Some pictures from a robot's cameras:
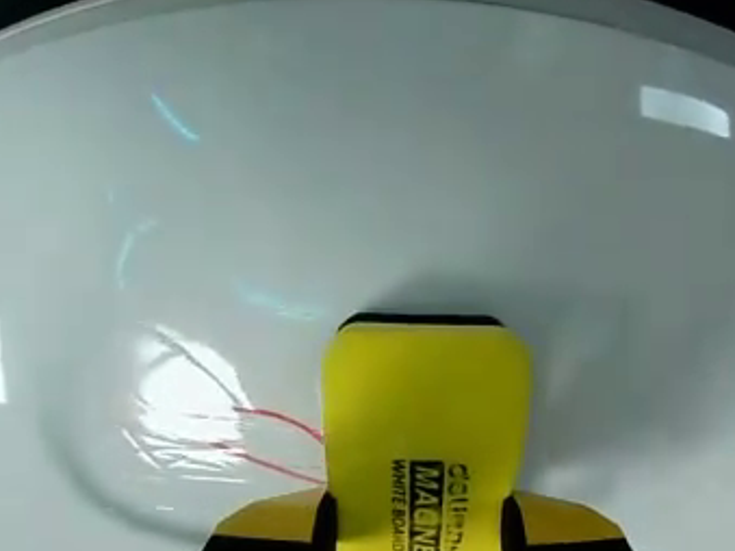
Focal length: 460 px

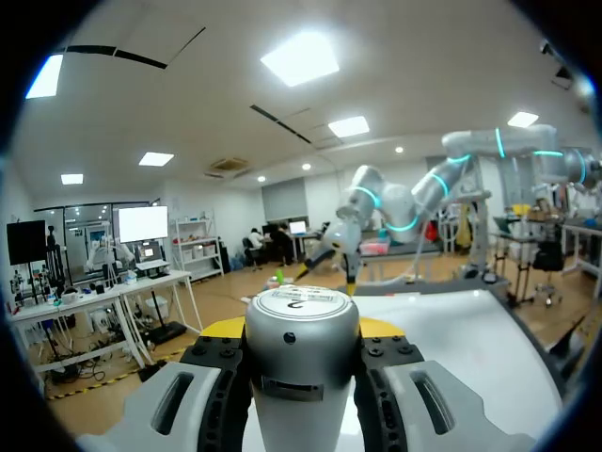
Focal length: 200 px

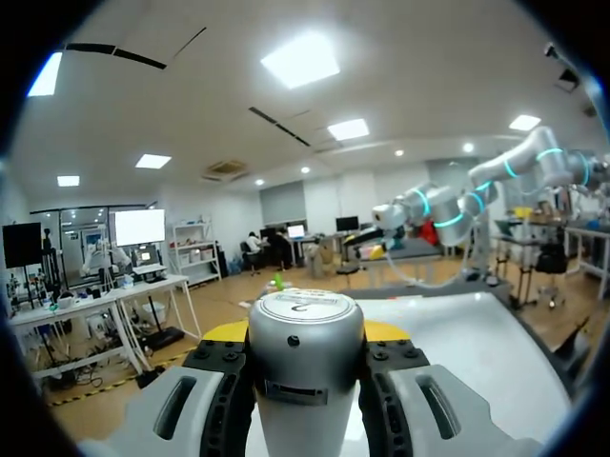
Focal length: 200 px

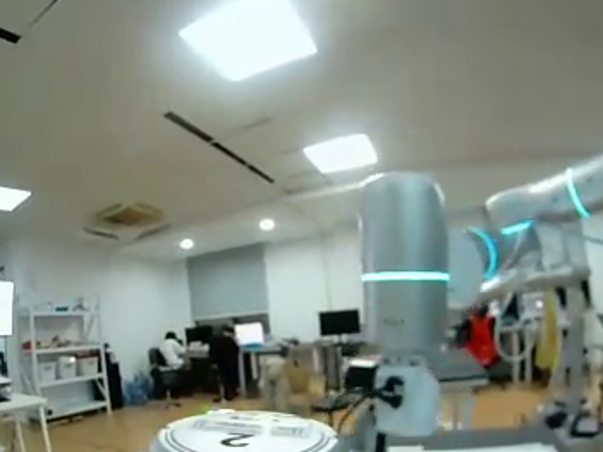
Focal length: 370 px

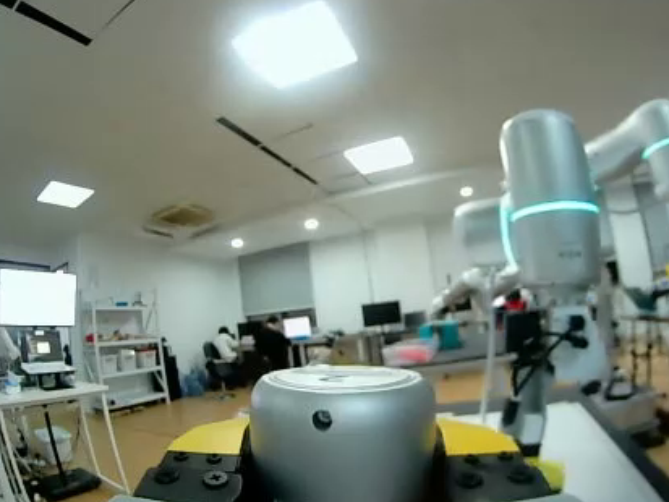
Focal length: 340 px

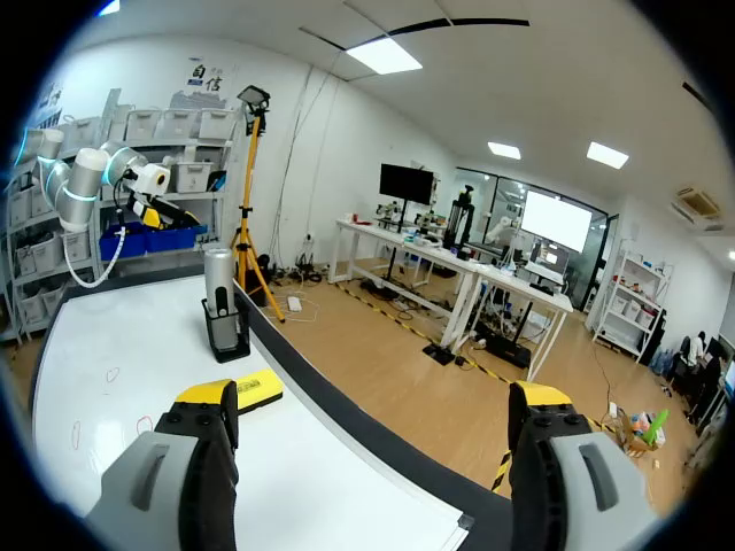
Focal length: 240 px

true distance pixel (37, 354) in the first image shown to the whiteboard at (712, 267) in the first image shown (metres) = 0.247
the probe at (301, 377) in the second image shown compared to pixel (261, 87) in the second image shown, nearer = probe at (301, 377) in the second image shown
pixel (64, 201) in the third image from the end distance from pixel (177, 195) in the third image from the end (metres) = 1.306
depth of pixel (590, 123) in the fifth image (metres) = 2.754
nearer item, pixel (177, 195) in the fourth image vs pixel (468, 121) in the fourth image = pixel (468, 121) in the fourth image
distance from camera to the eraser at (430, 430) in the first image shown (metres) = 0.103
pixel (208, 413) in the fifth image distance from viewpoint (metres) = 3.691
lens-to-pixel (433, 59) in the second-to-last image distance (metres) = 2.079
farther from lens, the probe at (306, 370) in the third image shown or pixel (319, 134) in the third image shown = pixel (319, 134) in the third image shown
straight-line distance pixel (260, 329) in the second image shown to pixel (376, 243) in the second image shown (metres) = 1.793
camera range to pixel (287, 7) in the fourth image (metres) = 1.663
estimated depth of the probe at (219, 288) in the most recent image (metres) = 0.338
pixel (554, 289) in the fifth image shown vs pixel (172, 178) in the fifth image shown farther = pixel (172, 178) in the fifth image shown
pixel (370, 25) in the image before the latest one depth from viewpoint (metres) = 1.761
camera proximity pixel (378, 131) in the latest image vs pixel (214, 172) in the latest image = pixel (214, 172) in the latest image
